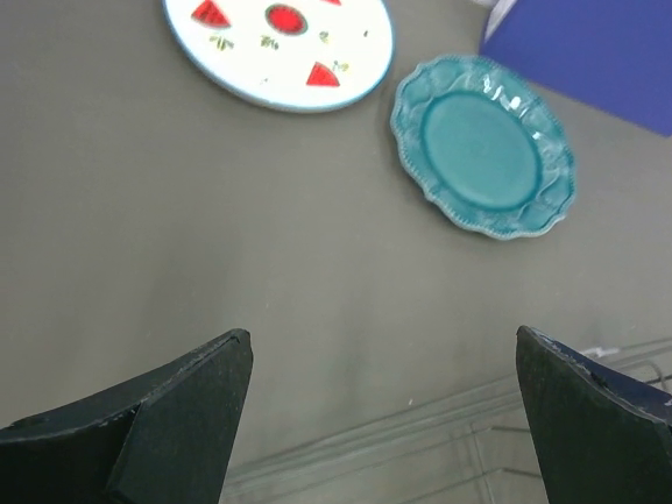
> Consider the dish rack at <436, 480>. Is the white plate at <294, 55> to its right or its left in the image? Answer in JSON.
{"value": "left"}
> vertically in the picture, does the white plate at <294, 55> go down or up to reach the dish rack at <436, 480>? Answer in JSON.
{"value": "down"}
> Which way in the image, up or down, should the robot move the teal plate at <485, 150> to put it at the white plate at <294, 55>? Answer in JSON.
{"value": "up"}
> Answer right or left: which side of the teal plate at <485, 150> is the gripper on in the image? Answer in JSON.
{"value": "left"}
